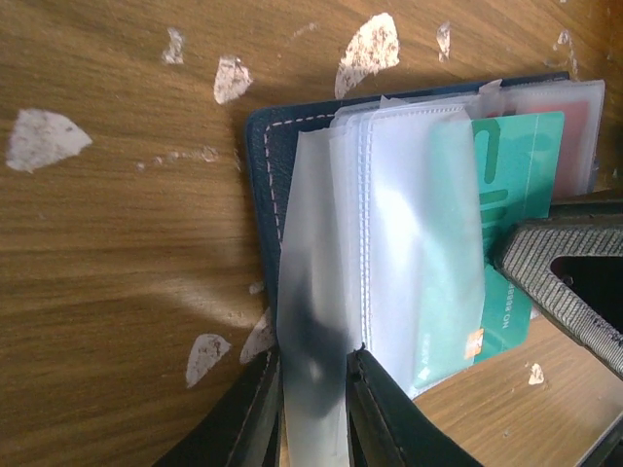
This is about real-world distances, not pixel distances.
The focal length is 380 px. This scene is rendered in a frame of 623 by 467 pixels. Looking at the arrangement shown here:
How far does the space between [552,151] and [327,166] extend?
8.4 centimetres

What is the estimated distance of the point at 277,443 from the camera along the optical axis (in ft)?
0.290

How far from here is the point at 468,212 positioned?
0.363 ft

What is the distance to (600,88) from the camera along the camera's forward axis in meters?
0.145

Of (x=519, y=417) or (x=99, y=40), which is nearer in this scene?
(x=99, y=40)

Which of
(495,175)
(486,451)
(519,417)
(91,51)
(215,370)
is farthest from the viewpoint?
(519,417)

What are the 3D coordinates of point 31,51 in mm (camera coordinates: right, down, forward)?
(-41, -28, 56)

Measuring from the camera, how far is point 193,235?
3.04 inches

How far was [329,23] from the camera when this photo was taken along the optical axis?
0.086 meters

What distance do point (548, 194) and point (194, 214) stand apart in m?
0.115

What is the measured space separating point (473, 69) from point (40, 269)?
130 millimetres

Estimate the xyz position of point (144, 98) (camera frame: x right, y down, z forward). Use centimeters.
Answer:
(-2.9, -2.4, 6.6)

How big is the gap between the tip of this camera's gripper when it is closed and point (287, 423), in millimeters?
18

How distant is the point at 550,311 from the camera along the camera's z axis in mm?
118

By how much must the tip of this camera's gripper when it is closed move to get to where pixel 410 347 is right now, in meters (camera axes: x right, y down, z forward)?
(0.029, -0.002, 0.016)

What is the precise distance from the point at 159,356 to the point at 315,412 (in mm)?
45

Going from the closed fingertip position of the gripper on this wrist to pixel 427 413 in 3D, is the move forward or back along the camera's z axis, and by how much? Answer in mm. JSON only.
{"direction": "forward", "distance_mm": 59}

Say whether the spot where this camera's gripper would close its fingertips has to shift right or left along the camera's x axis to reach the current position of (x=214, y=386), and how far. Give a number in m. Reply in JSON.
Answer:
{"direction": "left", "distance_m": 0.023}

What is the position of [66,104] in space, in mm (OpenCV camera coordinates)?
(-38, -21, 60)

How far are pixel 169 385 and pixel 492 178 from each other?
0.335ft

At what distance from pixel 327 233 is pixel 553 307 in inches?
3.17

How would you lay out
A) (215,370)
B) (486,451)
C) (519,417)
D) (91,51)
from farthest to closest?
(519,417) → (486,451) → (215,370) → (91,51)

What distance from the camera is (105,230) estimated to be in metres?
0.067

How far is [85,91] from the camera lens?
0.061m

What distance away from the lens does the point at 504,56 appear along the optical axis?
133 millimetres

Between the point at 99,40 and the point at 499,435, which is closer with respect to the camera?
the point at 99,40

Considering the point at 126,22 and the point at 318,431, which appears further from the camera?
the point at 318,431
